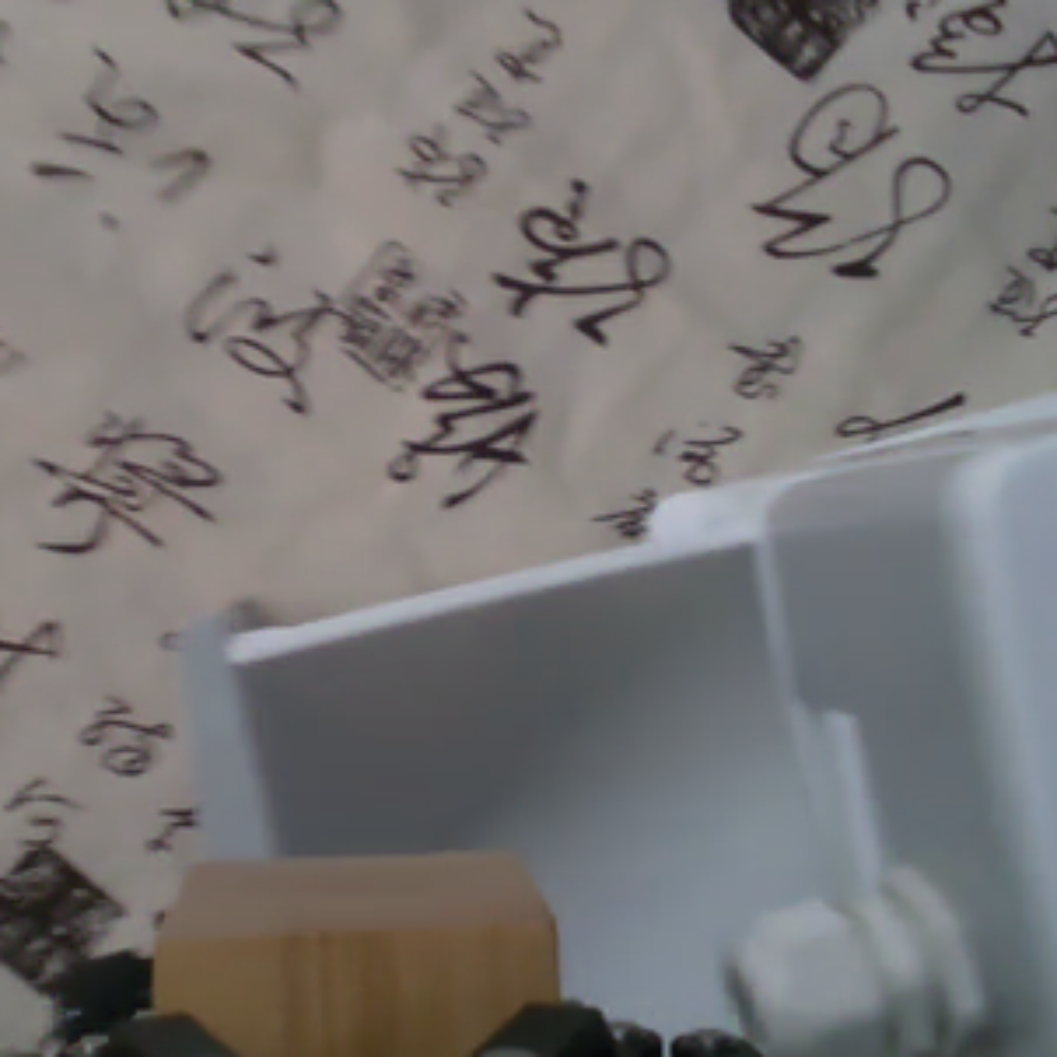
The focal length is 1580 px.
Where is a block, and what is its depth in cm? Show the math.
Pixel: (355, 964)
Edges: (155, 979), (557, 969)
Size in pixels = sqrt((557 - 155)^2 + (979 - 969)^2) = 402 px
True size: about 3.8 cm
Distance from the camera = focal length * true size / size in pixels = 1580 * 3.8 / 402 = 14.9 cm
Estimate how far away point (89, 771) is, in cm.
40.3
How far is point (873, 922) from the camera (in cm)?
26.0
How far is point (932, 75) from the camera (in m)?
0.42
